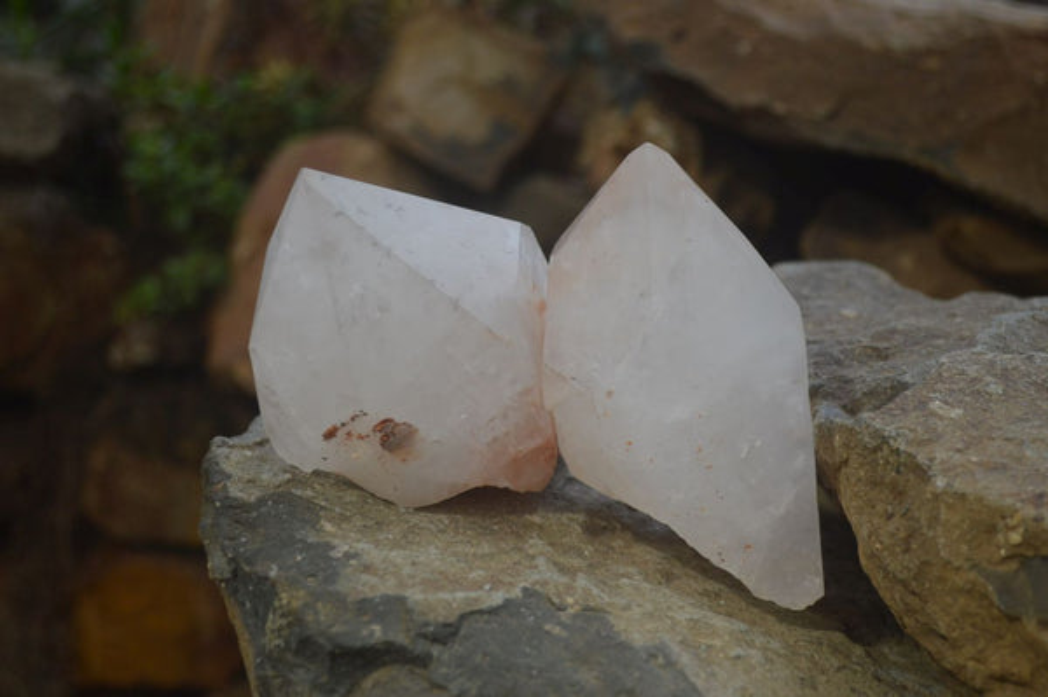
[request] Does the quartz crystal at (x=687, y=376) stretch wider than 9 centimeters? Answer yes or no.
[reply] No
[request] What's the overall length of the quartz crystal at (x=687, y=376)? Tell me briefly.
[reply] I'd say 10.4 centimeters.
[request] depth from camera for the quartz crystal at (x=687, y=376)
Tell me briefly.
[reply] 33.5 centimeters or so.
